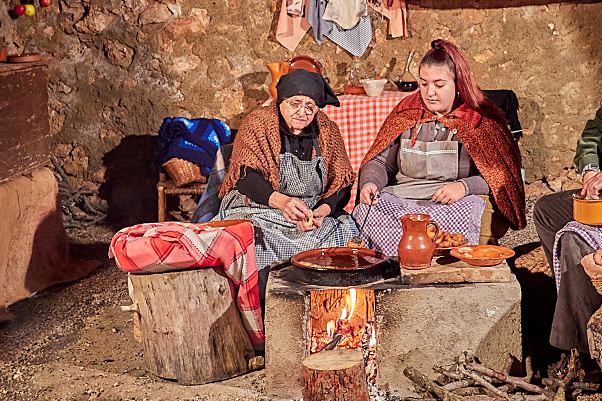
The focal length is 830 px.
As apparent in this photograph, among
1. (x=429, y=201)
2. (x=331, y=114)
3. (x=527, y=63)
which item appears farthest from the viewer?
(x=527, y=63)

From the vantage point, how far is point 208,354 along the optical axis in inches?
144

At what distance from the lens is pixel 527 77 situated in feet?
21.4

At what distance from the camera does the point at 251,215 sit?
4.05 m

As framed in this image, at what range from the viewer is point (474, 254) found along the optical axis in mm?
3529

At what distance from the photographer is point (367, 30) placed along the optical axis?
644 centimetres

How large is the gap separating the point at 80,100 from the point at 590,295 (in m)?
4.64

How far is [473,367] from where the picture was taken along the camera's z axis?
340cm

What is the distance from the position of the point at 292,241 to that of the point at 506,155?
3.87 feet

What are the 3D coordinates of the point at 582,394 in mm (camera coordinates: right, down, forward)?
(1108, 765, 3227)

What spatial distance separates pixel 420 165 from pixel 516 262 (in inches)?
53.7

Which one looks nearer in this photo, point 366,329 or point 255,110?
point 366,329

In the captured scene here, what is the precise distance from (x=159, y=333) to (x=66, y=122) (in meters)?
3.56

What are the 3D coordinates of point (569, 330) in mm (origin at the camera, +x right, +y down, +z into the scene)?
(1107, 537, 3371)

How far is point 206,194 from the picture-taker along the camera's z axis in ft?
14.9

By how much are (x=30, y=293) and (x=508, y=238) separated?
126 inches

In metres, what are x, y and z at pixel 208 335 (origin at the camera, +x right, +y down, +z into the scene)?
(-0.38, 0.57, 3.63)

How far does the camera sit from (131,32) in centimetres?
658

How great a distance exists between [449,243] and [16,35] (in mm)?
4291

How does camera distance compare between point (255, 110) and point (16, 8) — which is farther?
point (16, 8)

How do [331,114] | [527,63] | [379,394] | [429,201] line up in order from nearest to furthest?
[379,394]
[429,201]
[331,114]
[527,63]

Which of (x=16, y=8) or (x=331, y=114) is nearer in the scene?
(x=331, y=114)

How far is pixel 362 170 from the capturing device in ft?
14.2
